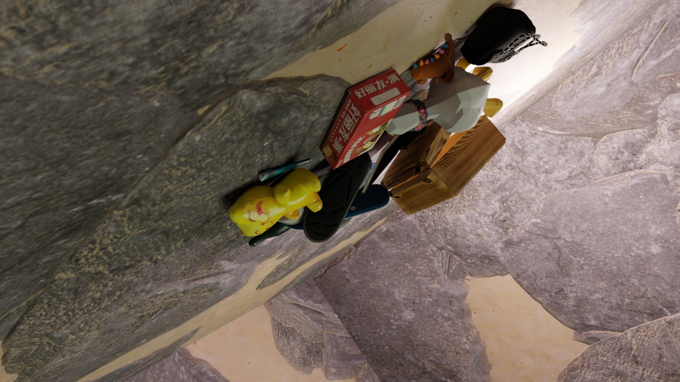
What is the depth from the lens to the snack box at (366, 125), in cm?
97.5
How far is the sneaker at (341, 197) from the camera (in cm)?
122.1
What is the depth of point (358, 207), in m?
1.247
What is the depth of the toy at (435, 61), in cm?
95.3
